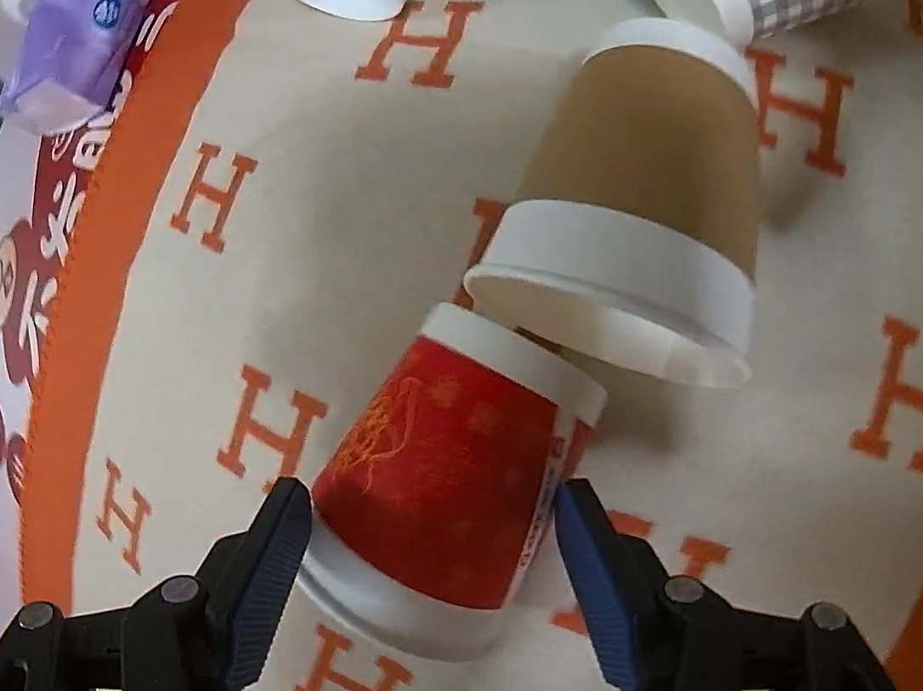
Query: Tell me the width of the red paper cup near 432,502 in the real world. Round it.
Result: 6 centimetres
